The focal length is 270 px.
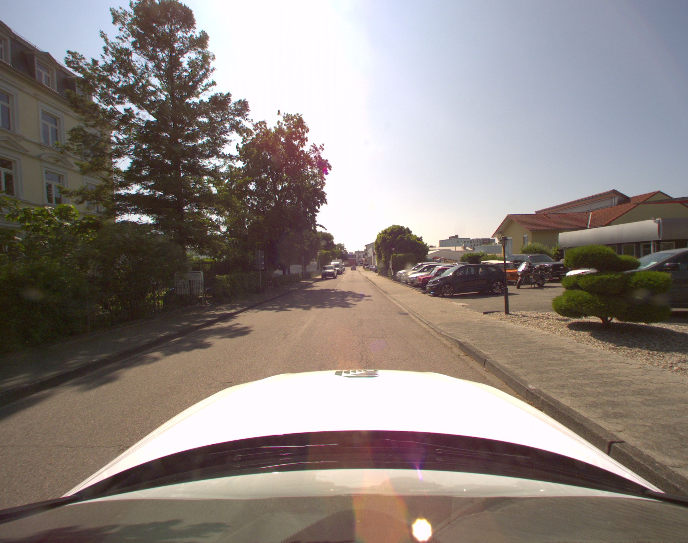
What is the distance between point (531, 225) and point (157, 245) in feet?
107

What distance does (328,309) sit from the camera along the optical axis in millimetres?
10291

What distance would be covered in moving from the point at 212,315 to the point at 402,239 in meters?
23.6

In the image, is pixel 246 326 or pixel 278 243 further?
pixel 278 243

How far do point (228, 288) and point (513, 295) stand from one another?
1404cm

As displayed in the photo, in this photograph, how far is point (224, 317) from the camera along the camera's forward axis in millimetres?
9605

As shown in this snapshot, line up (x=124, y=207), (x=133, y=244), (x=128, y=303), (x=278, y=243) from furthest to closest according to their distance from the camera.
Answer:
(x=278, y=243), (x=124, y=207), (x=128, y=303), (x=133, y=244)

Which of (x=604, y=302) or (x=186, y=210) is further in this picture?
(x=186, y=210)

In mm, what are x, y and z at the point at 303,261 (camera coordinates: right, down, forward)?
(-5386, -1382, 35848)

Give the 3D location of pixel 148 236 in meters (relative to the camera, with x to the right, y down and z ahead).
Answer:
(-6.20, -1.11, 8.68)

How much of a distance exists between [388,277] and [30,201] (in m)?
27.6

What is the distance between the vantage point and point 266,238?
763 inches

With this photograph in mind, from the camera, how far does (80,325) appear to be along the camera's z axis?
682 centimetres

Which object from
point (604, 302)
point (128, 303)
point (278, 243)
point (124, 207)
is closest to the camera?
point (604, 302)

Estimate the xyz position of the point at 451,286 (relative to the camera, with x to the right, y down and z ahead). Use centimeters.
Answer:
(531, 75, 1305)

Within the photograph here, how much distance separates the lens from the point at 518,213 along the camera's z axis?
30979mm

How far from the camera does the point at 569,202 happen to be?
111ft

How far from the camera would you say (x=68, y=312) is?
6620mm

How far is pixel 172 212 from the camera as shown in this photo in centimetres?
1441

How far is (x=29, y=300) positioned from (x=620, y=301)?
1152 centimetres

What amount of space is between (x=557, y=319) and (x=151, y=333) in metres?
10.2

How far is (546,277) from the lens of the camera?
15048 millimetres

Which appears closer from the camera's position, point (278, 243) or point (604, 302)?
point (604, 302)
